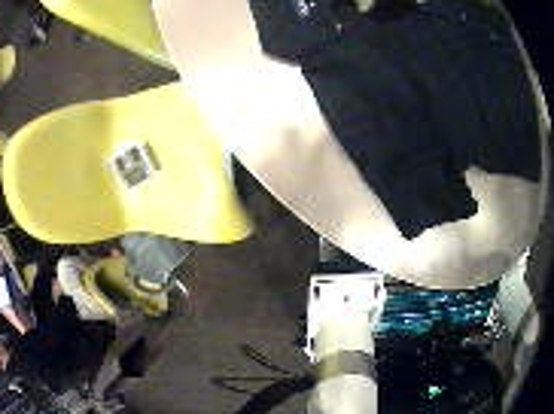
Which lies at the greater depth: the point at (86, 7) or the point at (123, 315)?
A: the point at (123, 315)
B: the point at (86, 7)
A
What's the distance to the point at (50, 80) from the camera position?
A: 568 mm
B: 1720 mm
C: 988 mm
C
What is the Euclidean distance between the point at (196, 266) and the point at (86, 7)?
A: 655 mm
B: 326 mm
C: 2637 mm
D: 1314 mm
D
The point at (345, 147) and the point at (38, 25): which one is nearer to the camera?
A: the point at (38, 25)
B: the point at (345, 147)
B
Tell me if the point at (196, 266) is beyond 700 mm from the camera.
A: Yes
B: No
A
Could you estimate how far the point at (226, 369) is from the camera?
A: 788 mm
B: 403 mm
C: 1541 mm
C
